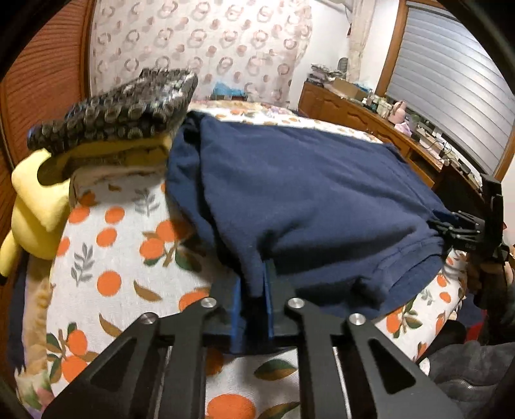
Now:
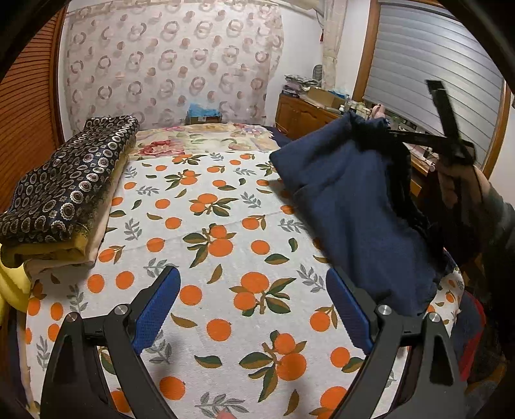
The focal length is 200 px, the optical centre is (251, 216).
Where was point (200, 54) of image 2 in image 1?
[229, 35]
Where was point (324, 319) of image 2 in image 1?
hidden
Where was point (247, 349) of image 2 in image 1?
hidden
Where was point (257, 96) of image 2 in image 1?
[282, 81]
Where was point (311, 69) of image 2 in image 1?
[336, 61]
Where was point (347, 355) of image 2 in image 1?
hidden
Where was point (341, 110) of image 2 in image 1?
[364, 102]
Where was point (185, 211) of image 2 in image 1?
hidden
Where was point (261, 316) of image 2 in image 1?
hidden
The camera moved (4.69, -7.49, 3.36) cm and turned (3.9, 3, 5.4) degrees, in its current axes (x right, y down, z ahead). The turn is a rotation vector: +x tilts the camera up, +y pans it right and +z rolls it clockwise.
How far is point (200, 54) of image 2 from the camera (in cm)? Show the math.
Same point in image 1: (229, 35)
Lens distortion: too large to triangulate
Estimated depth ≈ 134.0 cm
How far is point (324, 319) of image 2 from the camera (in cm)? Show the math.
Same point in image 1: hidden, so can't triangulate
Estimated depth ≈ 16.8 cm
